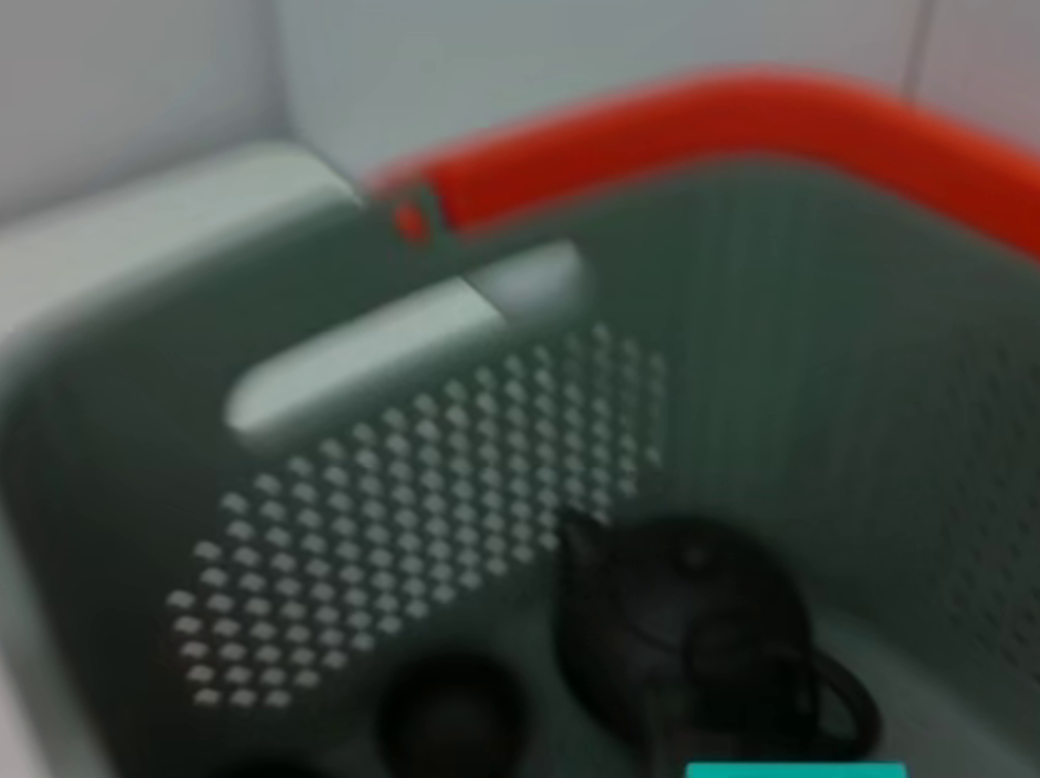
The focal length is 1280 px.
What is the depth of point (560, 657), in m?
0.41
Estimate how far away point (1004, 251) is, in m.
0.33
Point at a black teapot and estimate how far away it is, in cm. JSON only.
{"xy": [692, 617], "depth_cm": 37.8}
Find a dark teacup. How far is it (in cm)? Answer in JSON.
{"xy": [449, 721], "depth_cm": 40.3}
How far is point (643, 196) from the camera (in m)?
0.36
